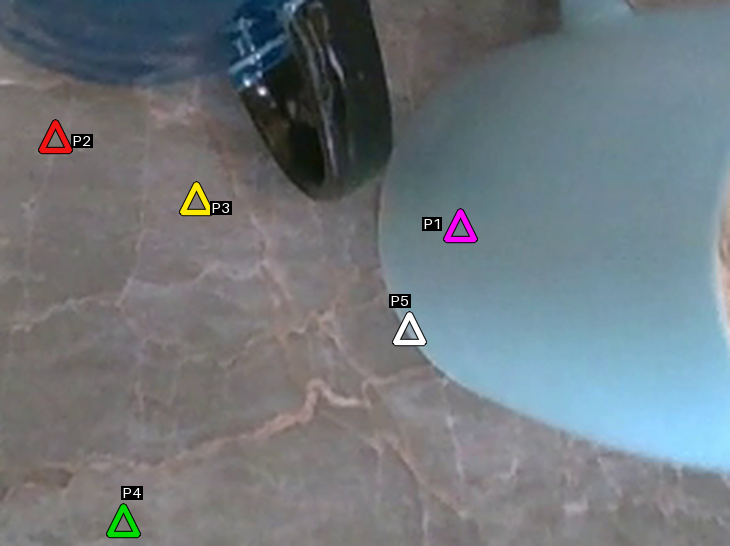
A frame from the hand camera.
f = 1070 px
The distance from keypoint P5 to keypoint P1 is 0.046 m.
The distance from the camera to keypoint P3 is 0.220 m.
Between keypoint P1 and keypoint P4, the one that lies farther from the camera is keypoint P4.
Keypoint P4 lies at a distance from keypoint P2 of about 0.081 m.
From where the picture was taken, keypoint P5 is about 0.232 m away.
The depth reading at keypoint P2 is 0.212 m.
